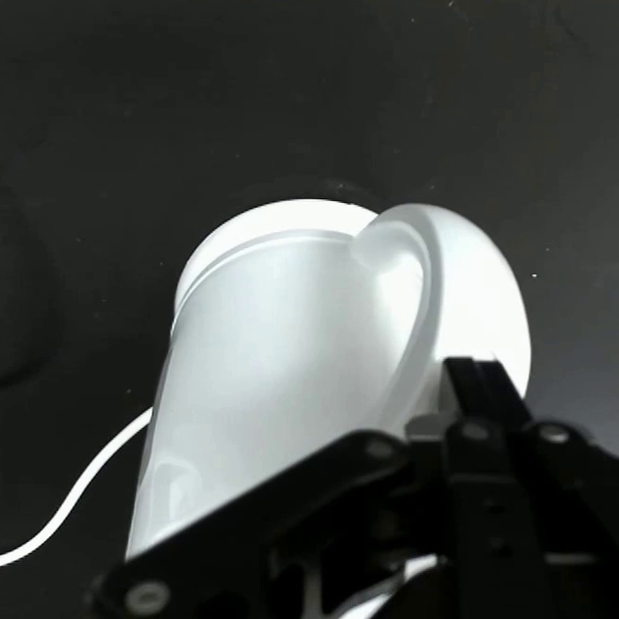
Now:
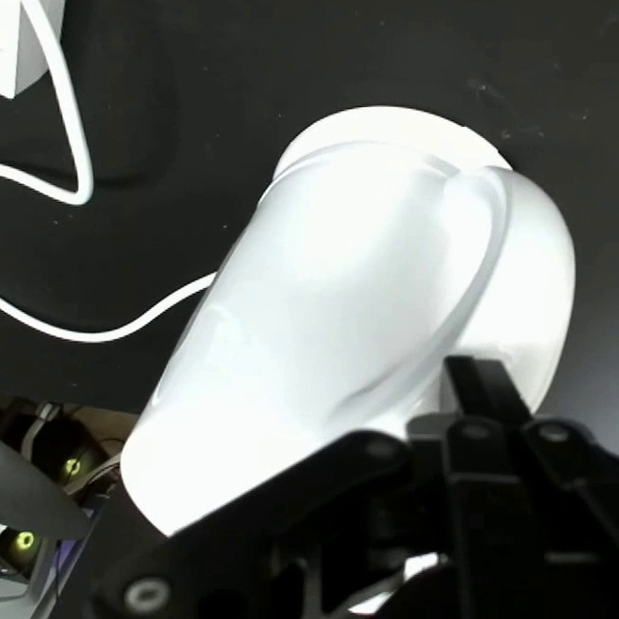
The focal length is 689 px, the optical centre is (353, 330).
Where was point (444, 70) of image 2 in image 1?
[303, 178]
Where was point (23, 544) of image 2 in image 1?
out of view
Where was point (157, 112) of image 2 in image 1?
[37, 294]
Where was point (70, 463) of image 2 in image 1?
out of view
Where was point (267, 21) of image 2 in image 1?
[129, 178]
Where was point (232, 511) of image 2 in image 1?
on the gripper
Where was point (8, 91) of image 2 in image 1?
out of view
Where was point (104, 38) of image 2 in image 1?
out of view
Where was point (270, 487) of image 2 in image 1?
on the gripper
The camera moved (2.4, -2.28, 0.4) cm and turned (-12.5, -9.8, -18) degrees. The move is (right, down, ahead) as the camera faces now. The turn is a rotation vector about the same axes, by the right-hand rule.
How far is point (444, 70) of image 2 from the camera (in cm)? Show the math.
Same point in image 1: (303, 178)
Lens distortion: small
With the camera's turn undone = (303, 178) rotated by (12.5, 9.8, 18) degrees = (499, 20)
Parallax in x = 499 - 444 = 55 px
Pixels from centre = 499 - 353 = 146 px
Depth = (focal length · move right - pixels from centre · move ahead) / parallax = (689 · 2.4 - 146 · 0.4) / 55 = (1653.6 - 58.4) / 55 = 1595.2 / 55 = 29.0 cm
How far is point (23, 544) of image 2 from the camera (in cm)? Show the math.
Same point in image 1: out of view, so can't triangulate
Depth ≈ 226.0 cm
